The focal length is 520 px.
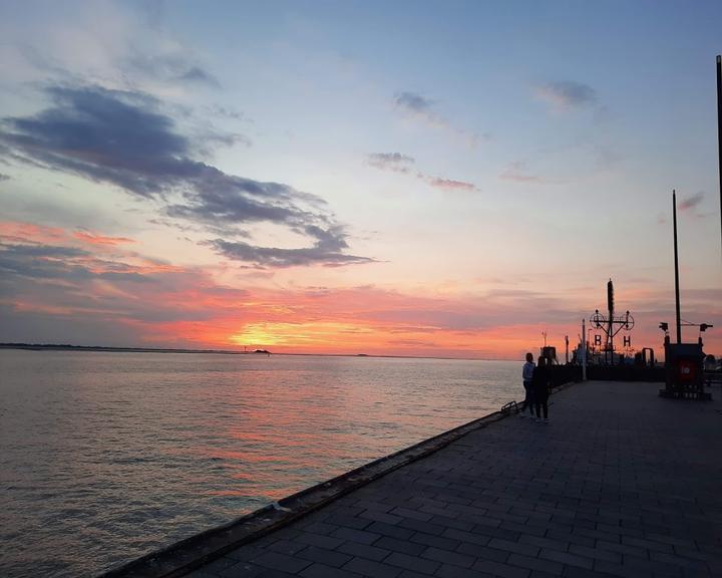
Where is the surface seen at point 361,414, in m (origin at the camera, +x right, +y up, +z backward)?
(0.03, -6.82, -27.94)

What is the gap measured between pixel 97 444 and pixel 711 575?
1938 centimetres

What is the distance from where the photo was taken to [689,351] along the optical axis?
21781 mm

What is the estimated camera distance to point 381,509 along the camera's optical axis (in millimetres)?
6227

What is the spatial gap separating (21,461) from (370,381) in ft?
182

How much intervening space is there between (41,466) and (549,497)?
14.8m

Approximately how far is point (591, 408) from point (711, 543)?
45.4 feet

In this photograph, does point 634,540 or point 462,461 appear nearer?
point 634,540

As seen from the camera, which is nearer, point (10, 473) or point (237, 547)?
point (237, 547)

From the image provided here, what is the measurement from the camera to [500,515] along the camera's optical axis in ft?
20.3

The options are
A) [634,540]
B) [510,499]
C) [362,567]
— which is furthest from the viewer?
[510,499]

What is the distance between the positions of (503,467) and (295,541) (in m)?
4.80

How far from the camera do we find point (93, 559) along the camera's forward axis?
8469 mm

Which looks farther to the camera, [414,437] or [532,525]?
[414,437]

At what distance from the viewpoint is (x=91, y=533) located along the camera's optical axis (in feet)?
31.5

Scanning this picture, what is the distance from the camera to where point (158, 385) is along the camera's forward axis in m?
53.5

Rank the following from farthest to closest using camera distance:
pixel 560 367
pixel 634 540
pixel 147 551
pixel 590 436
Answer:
pixel 560 367
pixel 590 436
pixel 147 551
pixel 634 540

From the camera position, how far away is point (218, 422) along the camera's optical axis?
24547 mm

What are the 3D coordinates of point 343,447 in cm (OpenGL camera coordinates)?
(-61, -552, -1802)

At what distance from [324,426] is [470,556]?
18.7m

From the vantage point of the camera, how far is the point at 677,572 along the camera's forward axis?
188 inches

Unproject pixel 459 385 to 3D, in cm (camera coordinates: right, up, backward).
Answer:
(1249, -1224, -6525)

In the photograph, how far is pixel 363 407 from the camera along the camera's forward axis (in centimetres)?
3200
